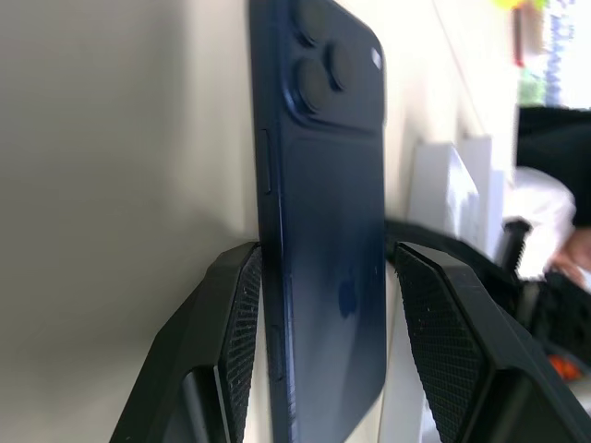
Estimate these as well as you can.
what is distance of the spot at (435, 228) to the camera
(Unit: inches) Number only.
7.8
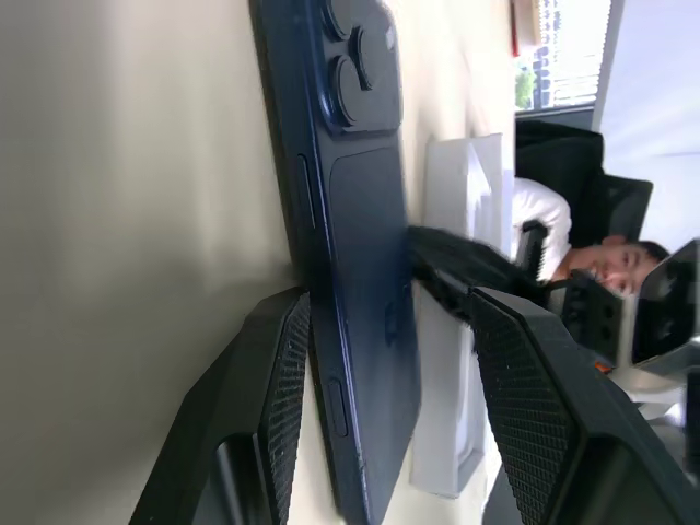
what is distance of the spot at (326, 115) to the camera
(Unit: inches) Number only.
3.9
